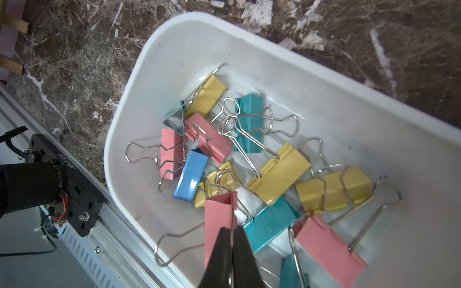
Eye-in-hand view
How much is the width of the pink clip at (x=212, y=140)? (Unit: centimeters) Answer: That'd be about 2.4 centimeters.
